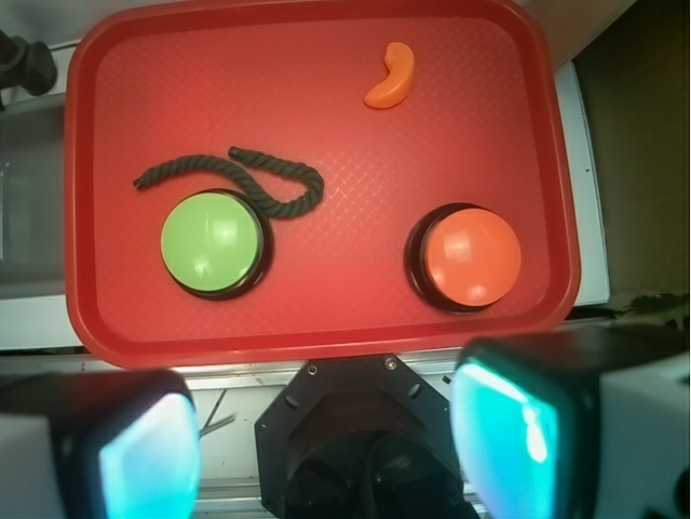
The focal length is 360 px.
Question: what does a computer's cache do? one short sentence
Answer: It keeps frequently used data close at hand so it can be read faster.

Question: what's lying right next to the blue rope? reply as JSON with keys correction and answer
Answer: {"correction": "the rope is dark grey-green, not blue", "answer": "a green domed button"}

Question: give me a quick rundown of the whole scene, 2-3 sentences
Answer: A red tray holds two domed push buttons, one green and one orange, along with a dark piece of rope and a small curved orange piece. Gripper fingers with a bluish glow come in from the bottom edge of the view. Around the tray there are pale surfaces, metal rails and a grey area on the left.

Question: Depth to the pale green domed button seen at (213, 243), please. Answer in centimeters. Format: JSON
Answer: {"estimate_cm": 24.9}

Question: Work out which of the spot at (579, 290) and the orange-topped button seen at (469, 257) is closer to the camera. Format: JSON
Answer: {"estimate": "orange-topped button seen at (469, 257)"}

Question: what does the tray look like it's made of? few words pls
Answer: Textured plastic, by the look of it

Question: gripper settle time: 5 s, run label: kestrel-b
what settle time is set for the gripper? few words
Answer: 5 s

Question: Could you estimate how far the red tray seen at (324, 313) is from the camera in centimeters? Format: JSON
Answer: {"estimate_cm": 28.5}

